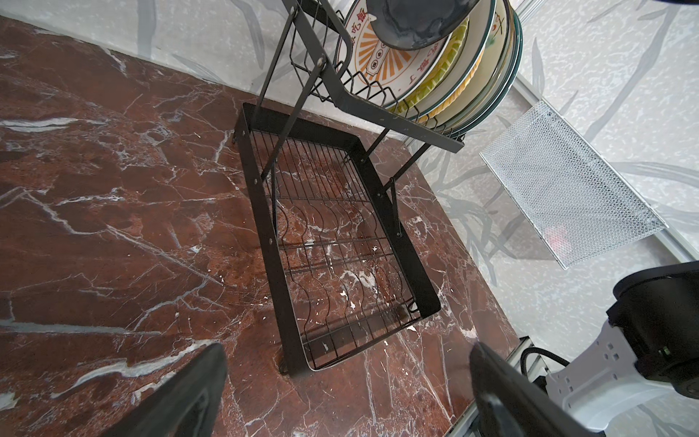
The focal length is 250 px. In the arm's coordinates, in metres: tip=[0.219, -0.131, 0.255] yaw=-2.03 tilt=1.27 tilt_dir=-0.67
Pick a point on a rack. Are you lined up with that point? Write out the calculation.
Rack: at (381, 109)
Going straight down, the gripper lands at: (212, 416)
Offset right in the picture: about 0.039 m
Offset up in the picture: about 0.226 m
Picture right, in the arm's axes = (cos(yaw), sin(yaw)) = (cos(-2.03), sin(-2.03)) = (-0.443, -0.896)
Picture up, in the arm's axes = (-sin(yaw), cos(yaw)) = (0.896, -0.443)
Move = offset right * picture right + offset up * picture up = 0.039 * (-0.443, -0.896) + 0.226 * (0.896, -0.443) = (0.185, -0.135) m
New position = tip + move = (0.219, -0.131) + (0.185, -0.135) = (0.404, -0.266) m
Length of the move = sqrt(0.185^2 + (-0.135)^2) = 0.229 m
Lined up (within 0.02 m)? 0.229 >= 0.02, so no
